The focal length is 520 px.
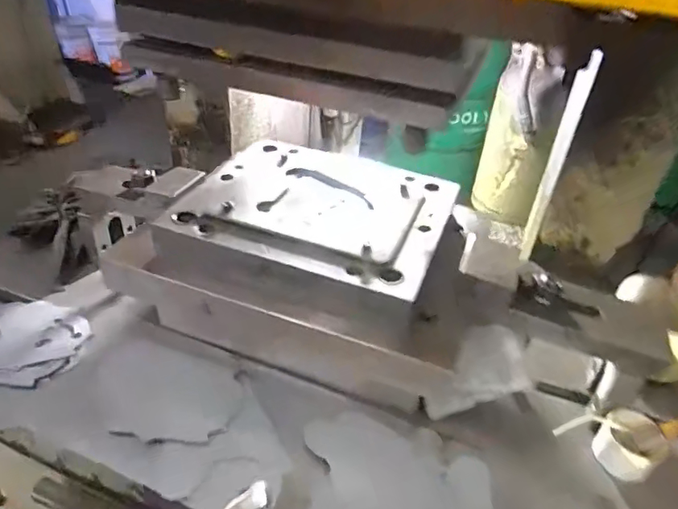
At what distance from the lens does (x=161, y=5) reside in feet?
1.42

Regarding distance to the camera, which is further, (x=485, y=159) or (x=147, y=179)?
(x=485, y=159)

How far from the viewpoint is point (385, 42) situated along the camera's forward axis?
0.39 meters

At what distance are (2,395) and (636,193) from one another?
3.195 feet

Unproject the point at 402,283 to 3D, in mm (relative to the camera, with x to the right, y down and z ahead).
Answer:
(67, 30, 547)

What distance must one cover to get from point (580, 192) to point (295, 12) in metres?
0.66

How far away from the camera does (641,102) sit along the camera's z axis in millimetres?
782

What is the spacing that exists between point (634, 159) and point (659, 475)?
1.562 ft

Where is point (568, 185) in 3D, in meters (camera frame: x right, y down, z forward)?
(0.392, -0.118, 0.882)

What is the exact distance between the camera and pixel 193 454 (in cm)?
57.8

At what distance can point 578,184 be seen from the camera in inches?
34.31

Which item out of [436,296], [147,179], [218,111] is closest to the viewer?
[436,296]

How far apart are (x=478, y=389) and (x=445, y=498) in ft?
0.41

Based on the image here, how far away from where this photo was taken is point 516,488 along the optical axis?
1.886 feet

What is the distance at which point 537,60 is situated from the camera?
4.573 ft

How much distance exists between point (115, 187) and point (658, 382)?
82.2 cm

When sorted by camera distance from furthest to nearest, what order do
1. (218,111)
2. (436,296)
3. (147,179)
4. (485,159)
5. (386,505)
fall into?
(485,159) → (218,111) → (147,179) → (436,296) → (386,505)

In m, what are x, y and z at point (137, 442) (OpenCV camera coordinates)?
(-0.230, 0.214, 0.587)

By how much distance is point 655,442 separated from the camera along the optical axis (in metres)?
0.59

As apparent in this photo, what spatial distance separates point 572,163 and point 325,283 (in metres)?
0.54

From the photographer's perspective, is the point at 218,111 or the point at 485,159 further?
the point at 485,159

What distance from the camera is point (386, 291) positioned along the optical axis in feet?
1.76
